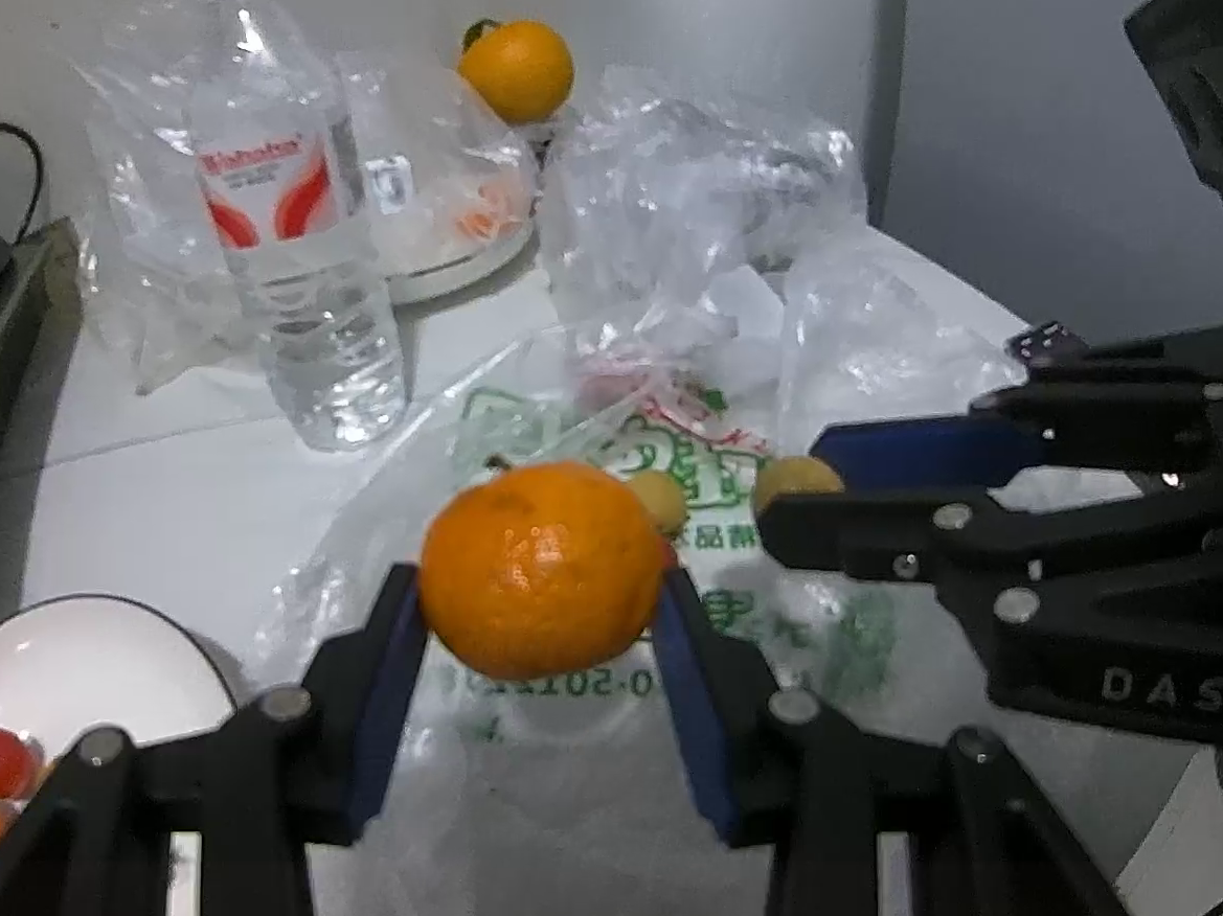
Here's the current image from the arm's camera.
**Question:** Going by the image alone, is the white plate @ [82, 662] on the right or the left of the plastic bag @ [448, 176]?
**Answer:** Left.

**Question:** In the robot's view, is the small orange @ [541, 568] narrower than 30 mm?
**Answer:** No.

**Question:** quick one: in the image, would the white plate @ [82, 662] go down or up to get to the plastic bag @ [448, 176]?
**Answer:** Up.

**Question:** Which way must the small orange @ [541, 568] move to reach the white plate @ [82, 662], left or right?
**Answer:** Left.

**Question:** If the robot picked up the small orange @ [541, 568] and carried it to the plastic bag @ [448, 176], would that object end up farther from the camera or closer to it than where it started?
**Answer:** Farther.

